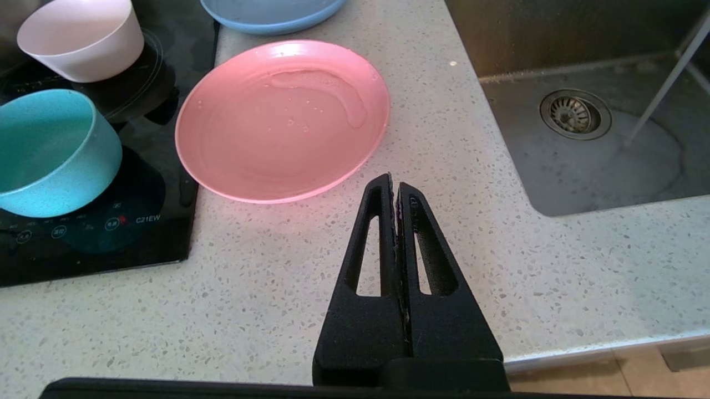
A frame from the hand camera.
the spot at (x=655, y=336) camera depth	24.0 cm.
farther target (the spot at (x=536, y=361), the spot at (x=146, y=151))	The spot at (x=146, y=151).
the spot at (x=647, y=276) camera range	25.9 cm.
the spot at (x=536, y=361)–the spot at (x=624, y=336) distance	6.2 cm.
range to the spot at (x=624, y=336)	24.2 cm.
measured depth of the spot at (x=317, y=321)	26.5 cm.
